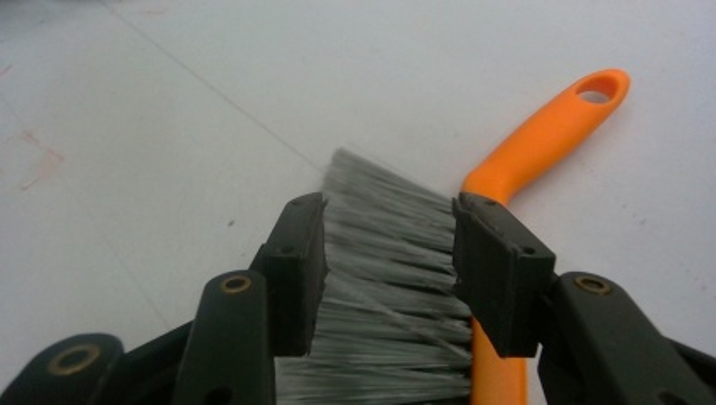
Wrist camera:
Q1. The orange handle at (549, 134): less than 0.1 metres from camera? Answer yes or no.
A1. no

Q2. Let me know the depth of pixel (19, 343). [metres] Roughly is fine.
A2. I'd say 0.14 metres.

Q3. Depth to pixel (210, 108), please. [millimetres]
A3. Its depth is about 209 millimetres.

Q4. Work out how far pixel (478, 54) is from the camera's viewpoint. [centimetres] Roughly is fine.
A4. Around 22 centimetres.

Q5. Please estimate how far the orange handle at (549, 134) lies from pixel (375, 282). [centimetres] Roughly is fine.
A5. Just about 11 centimetres.

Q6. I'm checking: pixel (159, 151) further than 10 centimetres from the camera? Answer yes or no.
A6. yes

